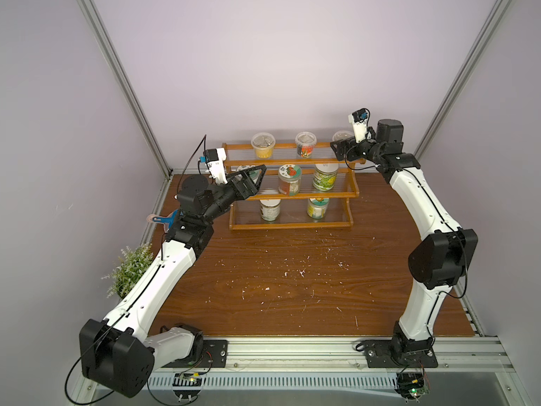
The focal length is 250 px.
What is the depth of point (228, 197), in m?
0.623
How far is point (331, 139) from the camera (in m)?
0.857
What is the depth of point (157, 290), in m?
0.447
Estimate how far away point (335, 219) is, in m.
1.230
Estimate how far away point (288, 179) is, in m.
0.889
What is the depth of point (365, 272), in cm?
92.3
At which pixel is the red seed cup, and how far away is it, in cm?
(305, 141), 84.1 cm
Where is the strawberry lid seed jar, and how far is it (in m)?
(290, 174), 0.888 m
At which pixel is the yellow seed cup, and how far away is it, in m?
(263, 142), 0.837 m
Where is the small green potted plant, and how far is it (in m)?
(133, 261), 0.757 m
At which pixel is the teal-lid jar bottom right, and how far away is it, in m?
(317, 208), 0.997 m
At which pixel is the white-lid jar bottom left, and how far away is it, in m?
(270, 208), 0.968 m
